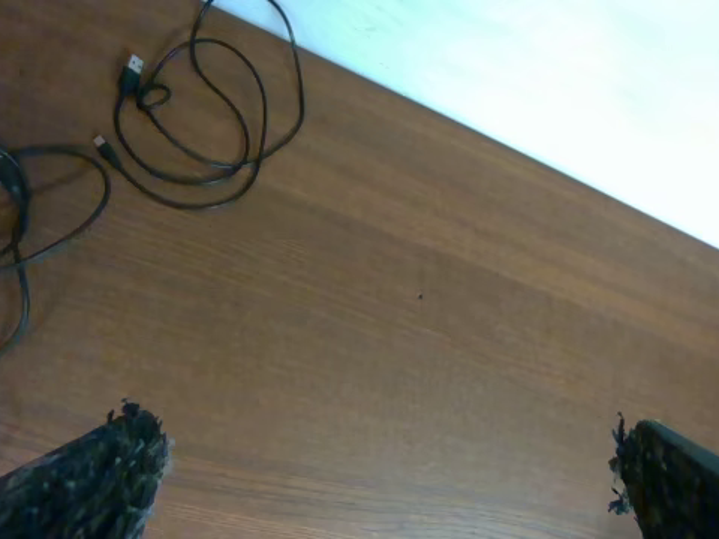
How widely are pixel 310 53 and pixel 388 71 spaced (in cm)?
8.1

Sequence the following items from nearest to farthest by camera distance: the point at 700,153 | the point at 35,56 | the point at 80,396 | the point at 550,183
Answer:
1. the point at 80,396
2. the point at 35,56
3. the point at 700,153
4. the point at 550,183

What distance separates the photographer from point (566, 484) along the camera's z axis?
1.642 ft

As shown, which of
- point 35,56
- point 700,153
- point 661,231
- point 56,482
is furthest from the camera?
point 661,231

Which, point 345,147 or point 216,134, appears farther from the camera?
point 345,147

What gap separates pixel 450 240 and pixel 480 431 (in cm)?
19.9

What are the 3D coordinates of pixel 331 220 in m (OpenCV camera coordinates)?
(-0.025, -0.047, 0.477)

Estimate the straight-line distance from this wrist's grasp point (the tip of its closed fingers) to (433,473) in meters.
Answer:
0.407

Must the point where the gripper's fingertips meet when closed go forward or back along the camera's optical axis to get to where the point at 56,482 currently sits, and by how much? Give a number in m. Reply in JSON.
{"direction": "back", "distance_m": 0.024}

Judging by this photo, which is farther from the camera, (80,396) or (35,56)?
(35,56)

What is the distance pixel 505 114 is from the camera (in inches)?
19.76

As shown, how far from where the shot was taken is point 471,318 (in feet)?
1.645

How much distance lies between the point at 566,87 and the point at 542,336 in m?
0.259

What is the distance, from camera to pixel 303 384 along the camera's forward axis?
44.3 centimetres

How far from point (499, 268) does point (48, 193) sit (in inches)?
16.57

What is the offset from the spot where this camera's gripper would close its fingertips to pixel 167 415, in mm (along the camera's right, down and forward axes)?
(-163, 85, 315)

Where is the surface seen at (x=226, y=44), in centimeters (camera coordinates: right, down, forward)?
(-12.5, -21.6, 47.7)

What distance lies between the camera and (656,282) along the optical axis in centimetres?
58.4

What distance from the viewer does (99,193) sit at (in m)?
0.424

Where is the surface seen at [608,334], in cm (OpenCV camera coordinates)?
(29.5, 7.7, 54.9)

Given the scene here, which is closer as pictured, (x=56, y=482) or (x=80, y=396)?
(x=56, y=482)

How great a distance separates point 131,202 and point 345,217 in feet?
0.613

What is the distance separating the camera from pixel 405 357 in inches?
18.68

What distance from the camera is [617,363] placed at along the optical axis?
1.790 ft

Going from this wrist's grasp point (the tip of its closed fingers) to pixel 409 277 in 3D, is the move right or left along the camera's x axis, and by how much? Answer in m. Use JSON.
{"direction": "right", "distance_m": 0.044}

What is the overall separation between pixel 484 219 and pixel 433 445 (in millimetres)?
243

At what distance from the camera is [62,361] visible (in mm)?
396
